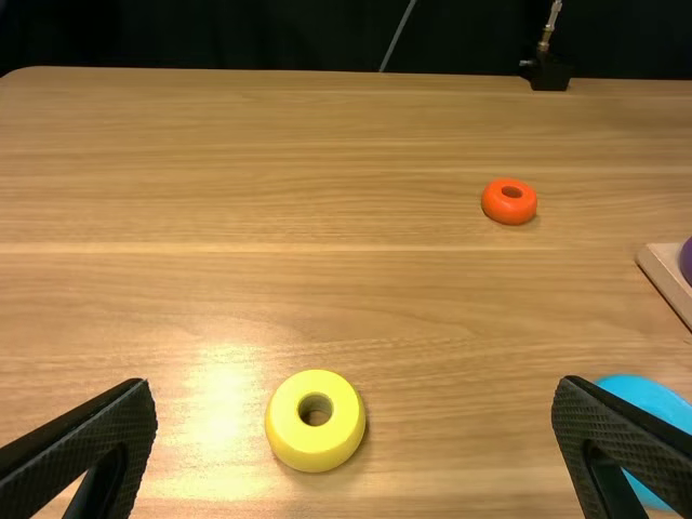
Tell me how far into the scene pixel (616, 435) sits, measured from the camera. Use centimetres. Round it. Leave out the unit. 6
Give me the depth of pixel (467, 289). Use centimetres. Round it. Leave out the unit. 29
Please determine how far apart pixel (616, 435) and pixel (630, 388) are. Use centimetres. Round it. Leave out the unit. 18
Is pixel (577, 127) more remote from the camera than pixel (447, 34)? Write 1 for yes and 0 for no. 0
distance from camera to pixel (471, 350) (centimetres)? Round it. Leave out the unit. 25
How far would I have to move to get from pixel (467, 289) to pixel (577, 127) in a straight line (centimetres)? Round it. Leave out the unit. 31
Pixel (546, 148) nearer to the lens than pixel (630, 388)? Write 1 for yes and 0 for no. 0
